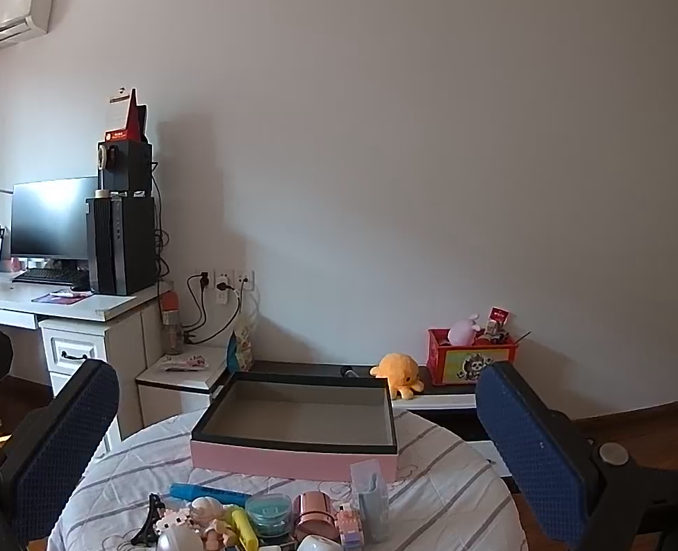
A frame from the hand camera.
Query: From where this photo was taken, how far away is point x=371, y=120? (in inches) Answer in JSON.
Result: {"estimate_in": 65.0}
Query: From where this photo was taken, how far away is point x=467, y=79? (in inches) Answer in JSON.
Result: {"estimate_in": 63.4}
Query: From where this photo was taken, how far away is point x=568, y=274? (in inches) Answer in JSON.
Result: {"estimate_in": 67.1}
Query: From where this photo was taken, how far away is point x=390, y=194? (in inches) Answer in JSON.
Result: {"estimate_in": 66.5}
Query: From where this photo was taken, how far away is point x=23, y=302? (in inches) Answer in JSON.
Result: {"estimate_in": 49.9}
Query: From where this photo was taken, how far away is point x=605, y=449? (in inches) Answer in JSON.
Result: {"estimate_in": 3.1}
